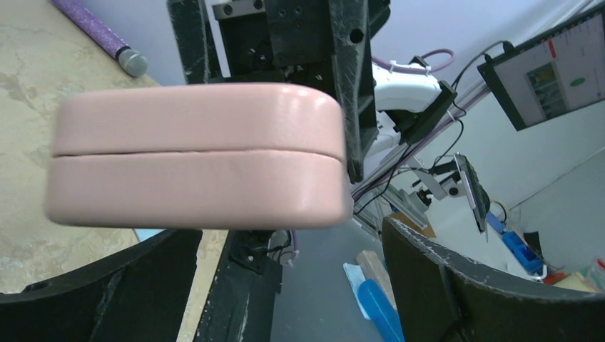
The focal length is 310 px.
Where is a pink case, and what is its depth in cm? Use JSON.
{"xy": [217, 156], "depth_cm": 6.1}
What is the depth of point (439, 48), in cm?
71.2
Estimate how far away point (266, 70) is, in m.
0.210
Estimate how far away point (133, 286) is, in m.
0.088
